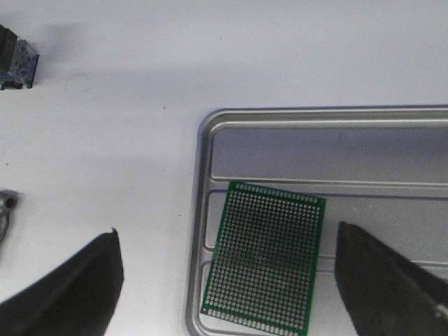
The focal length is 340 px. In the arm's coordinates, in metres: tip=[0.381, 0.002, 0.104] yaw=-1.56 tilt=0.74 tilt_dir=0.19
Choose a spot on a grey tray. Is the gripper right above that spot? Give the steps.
Grey tray: pixel (375, 160)
Spot straight below the gripper: (256, 270)
Offset right in the image ≈ 0.077 m
Offset up in the image ≈ 0.063 m
Image right, in the arm's axes = (cos(yaw), sin(yaw)) = (cos(-1.56), sin(-1.56)) = (0.011, -1.000)
Image up, in the arm's axes = (-sin(yaw), cos(yaw)) = (1.000, 0.011)
Move = offset right * image right + offset up * image up = 0.077 * (0.011, -1.000) + 0.063 * (1.000, 0.011) = (0.064, -0.076) m
New position = tip + move = (0.381, 0.002) + (0.064, -0.076) = (0.445, -0.074) m
Length of the move = sqrt(0.064^2 + (-0.076)^2) = 0.099 m
Lined up (within 0.02 m)? 0.099 >= 0.02, so no
